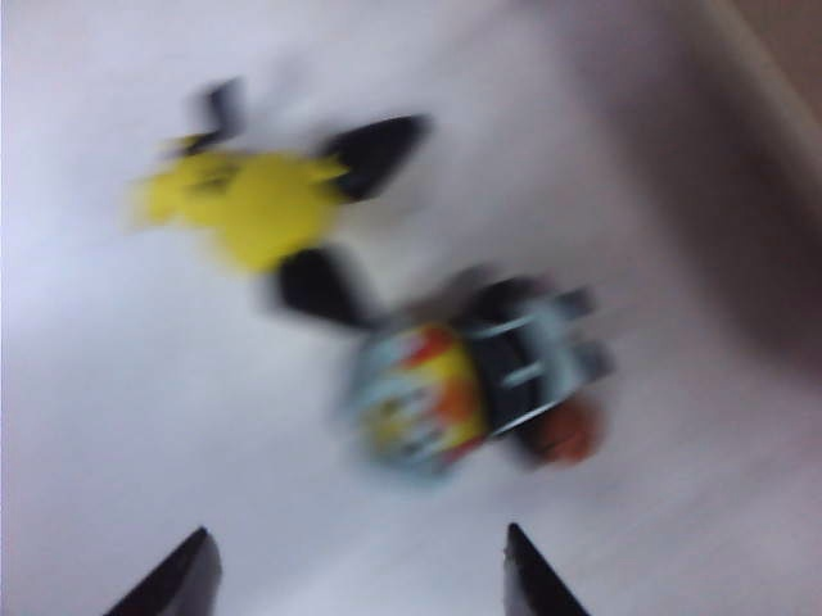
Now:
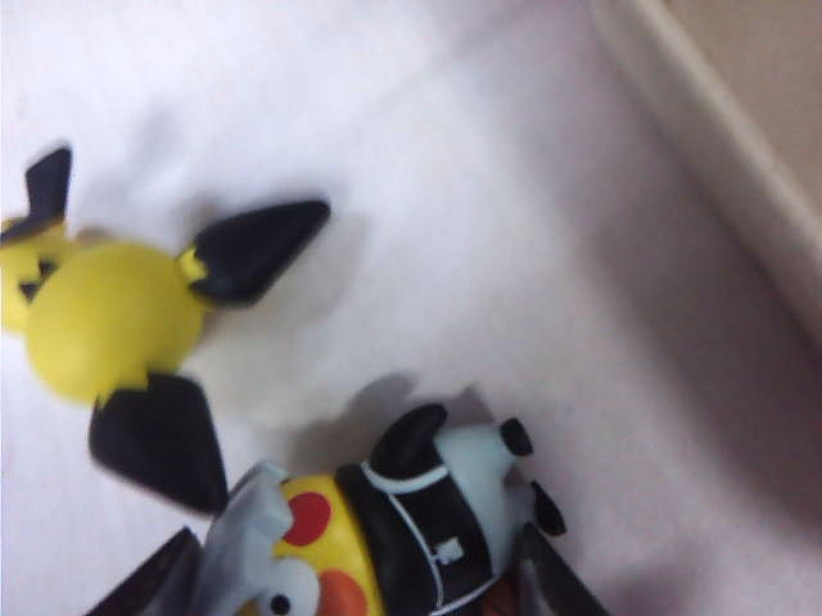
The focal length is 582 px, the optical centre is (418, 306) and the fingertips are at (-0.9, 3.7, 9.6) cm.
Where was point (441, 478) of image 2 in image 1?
[527, 322]
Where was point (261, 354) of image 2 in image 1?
[375, 243]
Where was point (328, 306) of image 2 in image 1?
[425, 204]
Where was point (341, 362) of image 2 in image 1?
[436, 248]
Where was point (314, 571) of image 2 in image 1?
[441, 375]
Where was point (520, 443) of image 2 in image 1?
[583, 306]
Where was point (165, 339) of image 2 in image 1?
[317, 223]
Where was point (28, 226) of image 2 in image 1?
[209, 140]
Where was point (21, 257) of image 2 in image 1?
[207, 162]
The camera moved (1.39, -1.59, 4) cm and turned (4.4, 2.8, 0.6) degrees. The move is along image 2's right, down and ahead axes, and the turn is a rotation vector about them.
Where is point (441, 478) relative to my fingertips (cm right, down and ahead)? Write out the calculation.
Same point in image 1: (527, 322)
Lens distortion: small
Corrected for the turn = (527, 322) rotated by (-4.4, -2.8, -0.6) degrees = (499, 366)
Disparity in y = 366 - 478 = -112 px
Pixels from centre = 366 - 306 = 60 px
Depth = (focal length × move down - pixels from centre × move ahead) / disparity = (582 × (-1.59) - 60 × 4) / (-112) = (-925.38 - 240) / (-112) = -1165.38 / (-112) = 10.4 cm
Right of the camera = (x - centre x) × depth / focal length = (441 - 418) × 10.4 / 582 = 0.4 cm
Down from the camera = (y - centre y) × depth / focal length = (478 - 306) × 10.4 / 582 = 3.1 cm
Offset = (right, down, depth) - fingertips = (0.4, 3.1, 10.4) - (-0.9, 3.7, 9.6) = (1.3, -0.6, 0.8) cm
Between the fingers? maybe
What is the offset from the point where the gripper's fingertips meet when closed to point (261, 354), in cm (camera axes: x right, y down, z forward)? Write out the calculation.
Same point in image 1: (375, 243)
Lens distortion: small
Corrected for the turn = (375, 243) rotated by (-4.4, -2.8, -0.6) degrees = (346, 288)
Disparity in x = 346 - 261 = 85 px
Pixels from centre = 346 - 418 = -72 px
Depth = (focal length × move right - pixels from centre × move ahead) / disparity = (582 × 1.39 - (-72) × 4) / 85 = (808.98 - (-288)) / 85 = 1096.98 / 85 = 12.9 cm
Right of the camera = (x - centre x) × depth / focal length = (261 - 418) × 12.9 / 582 = -3.5 cm
Down from the camera = (y - centre y) × depth / focal length = (354 - 306) × 12.9 / 582 = 1.1 cm
Offset = (right, down, depth) - fingertips = (-3.5, 1.1, 12.9) - (-0.9, 3.7, 9.6) = (-2.6, -2.6, 3.3) cm
Between the fingers? no
